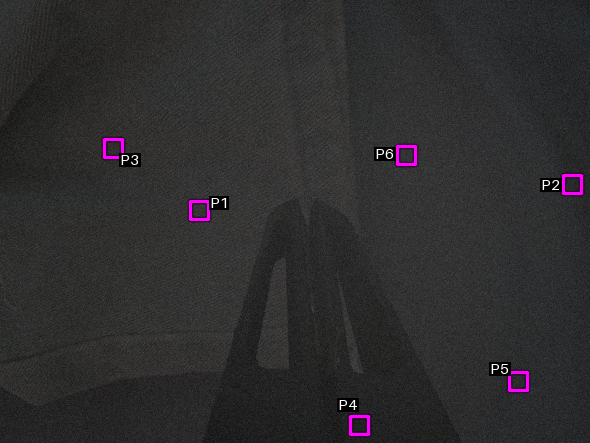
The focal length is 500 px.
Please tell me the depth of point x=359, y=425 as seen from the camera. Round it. 8 centimetres
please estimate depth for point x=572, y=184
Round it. 18 centimetres
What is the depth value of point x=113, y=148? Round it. 21 centimetres
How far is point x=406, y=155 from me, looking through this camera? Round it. 20 centimetres
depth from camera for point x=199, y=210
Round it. 21 centimetres
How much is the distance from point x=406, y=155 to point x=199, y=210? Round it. 9 centimetres
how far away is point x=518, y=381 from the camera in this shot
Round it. 20 centimetres
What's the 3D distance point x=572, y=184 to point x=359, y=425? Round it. 14 centimetres
